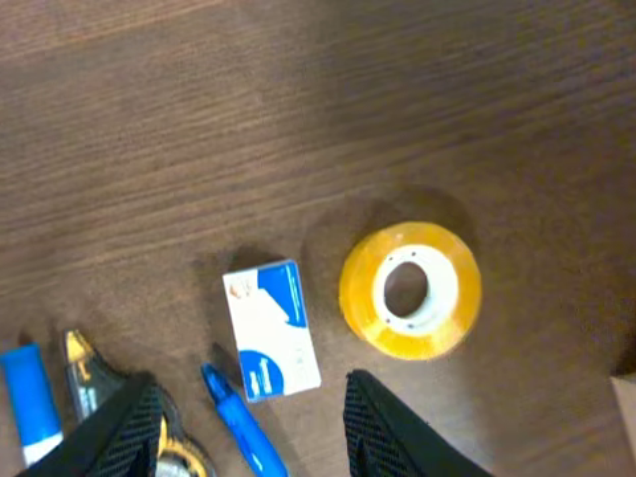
To grab the yellow tape roll, should the operator jog the gripper to the right or left, as seen in the camera image?
Right.
When listing objects in order starting from the image's left edge, does the yellow tape roll come after or before the gripper?
After.
